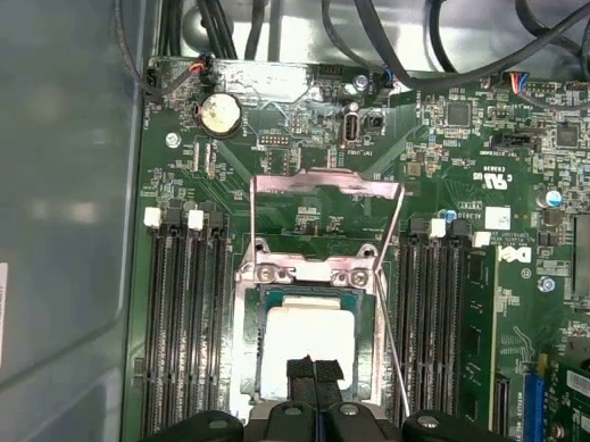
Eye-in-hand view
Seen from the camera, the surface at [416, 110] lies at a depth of 9.2 in.
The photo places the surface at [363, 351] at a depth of 9.0 in.
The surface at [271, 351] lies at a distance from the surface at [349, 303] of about 1.8 in.
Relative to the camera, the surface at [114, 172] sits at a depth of 8.0 in.
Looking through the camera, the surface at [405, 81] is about 8.4 in away.
